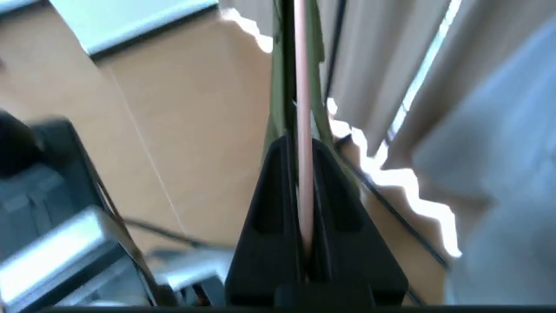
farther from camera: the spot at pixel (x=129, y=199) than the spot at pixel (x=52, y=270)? Yes
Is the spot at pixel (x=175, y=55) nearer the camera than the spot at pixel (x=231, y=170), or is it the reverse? The spot at pixel (x=231, y=170), I think.
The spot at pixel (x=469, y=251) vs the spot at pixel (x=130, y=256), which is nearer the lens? The spot at pixel (x=130, y=256).
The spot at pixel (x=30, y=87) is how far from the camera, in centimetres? Looks like 158.5 centimeters.
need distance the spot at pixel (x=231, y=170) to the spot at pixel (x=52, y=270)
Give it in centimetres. It's about 88.2 centimeters.
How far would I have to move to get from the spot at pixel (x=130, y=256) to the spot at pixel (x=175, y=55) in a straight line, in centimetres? Just about 149.9 centimeters.
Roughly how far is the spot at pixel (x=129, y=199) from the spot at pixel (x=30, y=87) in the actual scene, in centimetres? 104.9 centimeters or so.
